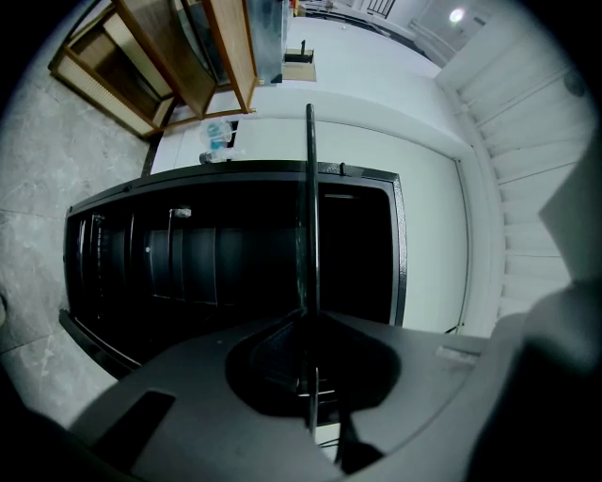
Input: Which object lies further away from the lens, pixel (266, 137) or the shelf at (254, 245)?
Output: pixel (266, 137)
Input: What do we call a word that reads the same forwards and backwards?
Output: A word that reads the same in both directions is called a palindrome.
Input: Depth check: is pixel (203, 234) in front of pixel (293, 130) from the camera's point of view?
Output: yes
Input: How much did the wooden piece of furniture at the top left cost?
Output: The photo can't tell us what the wooden furniture cost.
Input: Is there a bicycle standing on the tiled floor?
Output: No
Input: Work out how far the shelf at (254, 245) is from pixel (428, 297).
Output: 1224 millimetres
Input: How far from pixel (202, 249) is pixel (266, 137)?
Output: 719 millimetres
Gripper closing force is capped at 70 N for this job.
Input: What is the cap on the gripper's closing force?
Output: 70 N
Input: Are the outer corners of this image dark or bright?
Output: Dark
